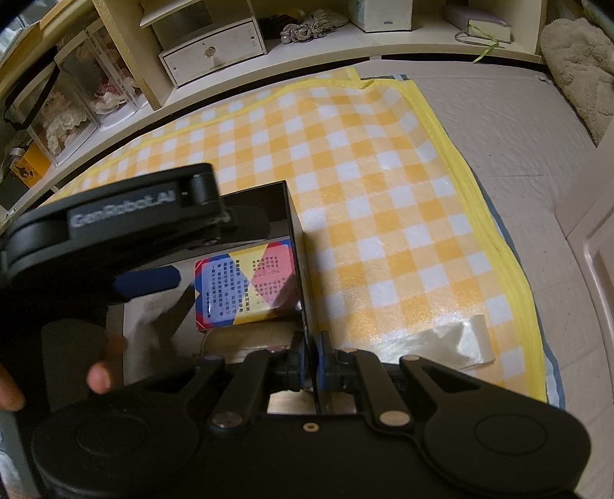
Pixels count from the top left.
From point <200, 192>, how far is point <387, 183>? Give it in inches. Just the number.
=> 7.6
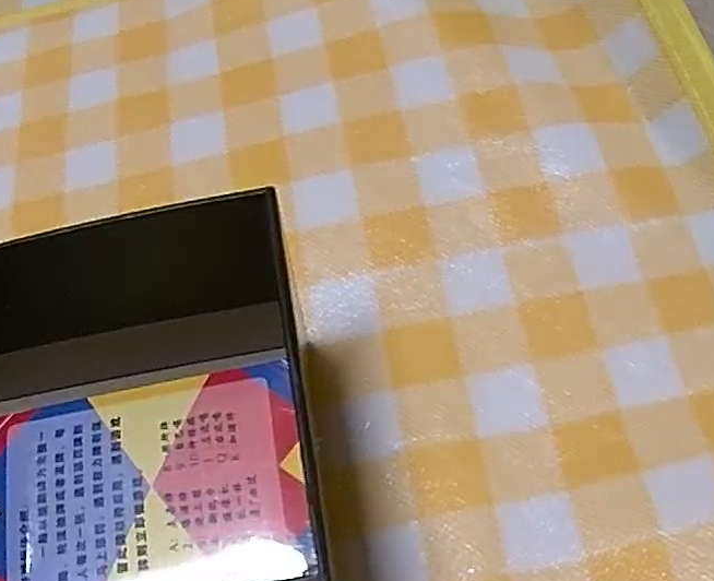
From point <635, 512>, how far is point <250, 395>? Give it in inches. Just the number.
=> 4.0
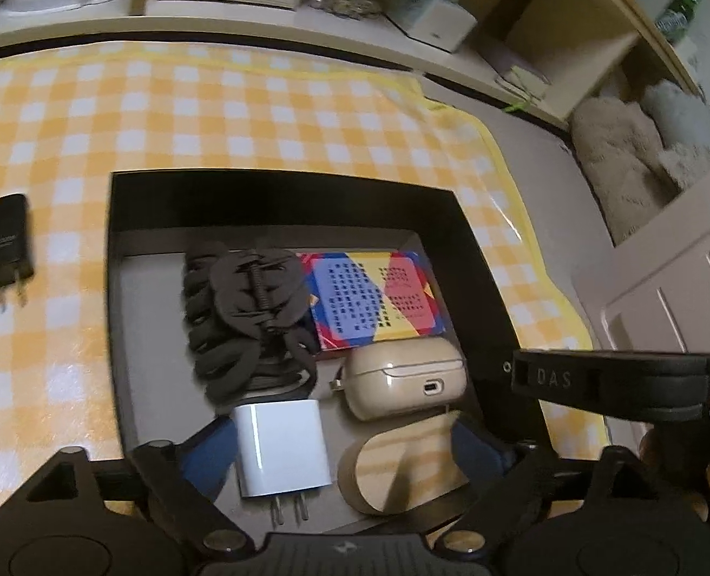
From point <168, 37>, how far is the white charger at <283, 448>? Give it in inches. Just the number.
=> 16.2
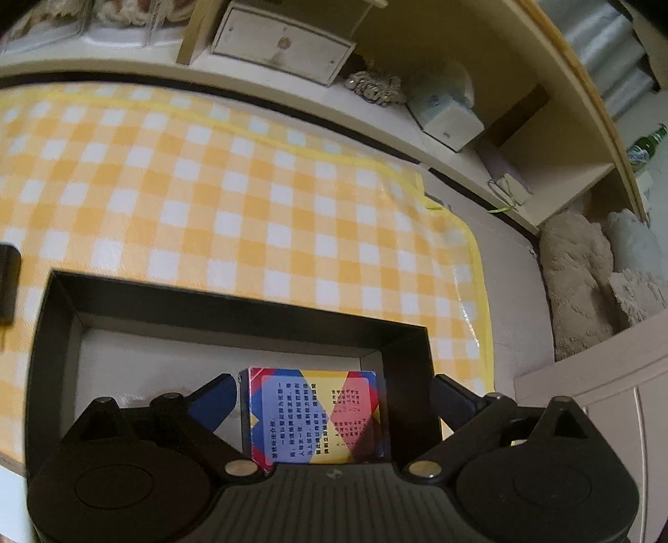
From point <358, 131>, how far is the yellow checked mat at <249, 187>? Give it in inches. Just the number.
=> 8.4
